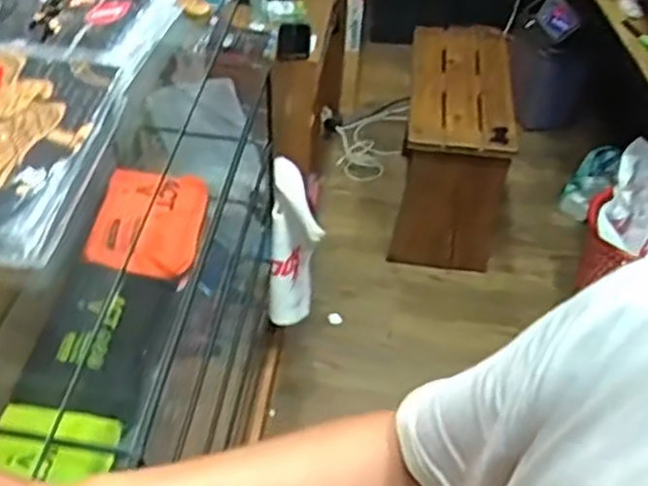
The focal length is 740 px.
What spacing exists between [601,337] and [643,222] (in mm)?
1725

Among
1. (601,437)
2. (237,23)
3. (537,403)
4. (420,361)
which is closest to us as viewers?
(601,437)

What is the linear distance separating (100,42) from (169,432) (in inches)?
44.73

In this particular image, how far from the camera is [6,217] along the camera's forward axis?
1.984ft

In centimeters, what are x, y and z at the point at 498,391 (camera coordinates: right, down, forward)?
(9.2, 7.8, 39.6)

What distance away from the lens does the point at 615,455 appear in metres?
0.29

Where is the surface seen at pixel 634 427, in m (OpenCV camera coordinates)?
(0.119, 0.071, 0.290)

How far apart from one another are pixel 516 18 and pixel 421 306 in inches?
38.74

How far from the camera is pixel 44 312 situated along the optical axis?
4.110 feet

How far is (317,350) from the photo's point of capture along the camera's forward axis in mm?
1935

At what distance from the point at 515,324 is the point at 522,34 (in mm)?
879

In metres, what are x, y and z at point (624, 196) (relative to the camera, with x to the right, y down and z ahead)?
(0.748, -0.115, 1.884)

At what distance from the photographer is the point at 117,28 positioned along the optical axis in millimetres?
831

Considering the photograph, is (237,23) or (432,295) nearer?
(237,23)

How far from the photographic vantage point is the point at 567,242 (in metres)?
2.17

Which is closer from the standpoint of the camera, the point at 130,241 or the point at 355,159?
the point at 130,241

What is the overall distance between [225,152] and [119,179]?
0.775 feet

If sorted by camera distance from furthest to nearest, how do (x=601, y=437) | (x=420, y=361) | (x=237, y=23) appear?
(x=420, y=361) → (x=237, y=23) → (x=601, y=437)

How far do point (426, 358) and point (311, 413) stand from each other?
0.34 m

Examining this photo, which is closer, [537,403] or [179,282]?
[537,403]

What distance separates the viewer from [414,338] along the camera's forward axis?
6.486 ft

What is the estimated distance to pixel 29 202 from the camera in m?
0.63

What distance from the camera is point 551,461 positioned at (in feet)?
1.05
